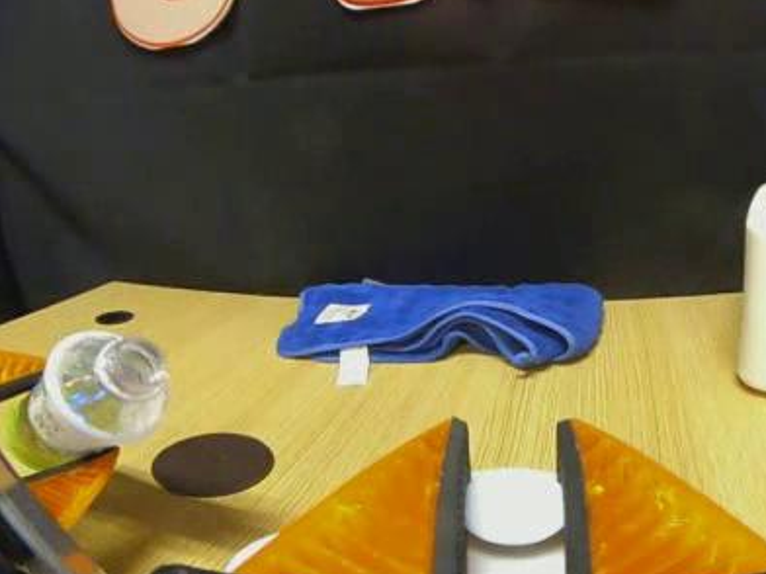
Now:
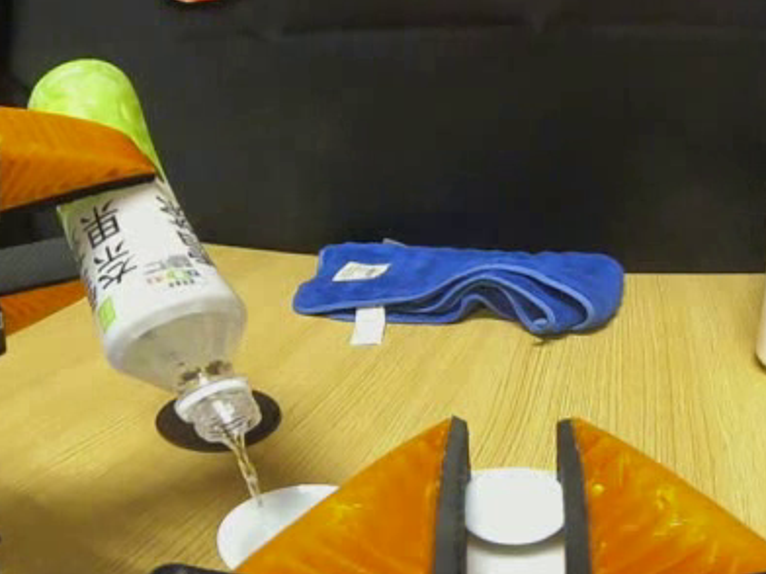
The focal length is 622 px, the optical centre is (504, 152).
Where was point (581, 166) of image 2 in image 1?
[553, 198]
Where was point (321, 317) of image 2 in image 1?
[305, 360]
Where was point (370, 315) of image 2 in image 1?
[354, 356]
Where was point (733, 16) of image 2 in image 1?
[695, 42]
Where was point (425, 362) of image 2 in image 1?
[411, 399]
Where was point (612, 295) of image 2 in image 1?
[592, 325]
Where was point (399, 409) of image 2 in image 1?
[390, 447]
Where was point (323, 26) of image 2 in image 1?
[290, 70]
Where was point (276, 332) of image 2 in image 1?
[262, 377]
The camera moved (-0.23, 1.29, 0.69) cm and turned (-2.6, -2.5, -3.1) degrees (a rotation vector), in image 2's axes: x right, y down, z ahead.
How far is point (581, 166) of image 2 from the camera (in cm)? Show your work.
Match in image 1: (553, 198)
Lens distortion: small
Corrected for the turn = (553, 198) rotated by (2.6, 2.5, 3.1) degrees = (578, 173)
Parallax in y = 173 - 166 = 7 px, too small to triangulate
Estimated depth ≈ 68.0 cm
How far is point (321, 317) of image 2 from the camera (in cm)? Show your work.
Match in image 1: (305, 360)
Lens distortion: too large to triangulate
Estimated depth ≈ 61.4 cm
